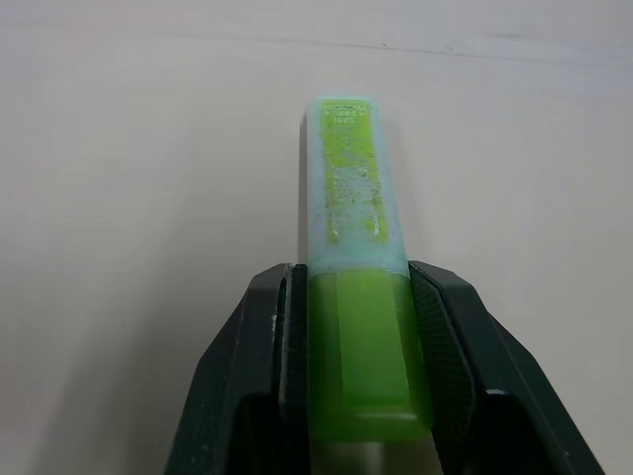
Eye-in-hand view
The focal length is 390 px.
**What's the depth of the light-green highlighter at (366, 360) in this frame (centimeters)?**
7.3 centimetres

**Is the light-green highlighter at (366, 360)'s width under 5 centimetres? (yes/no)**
Yes

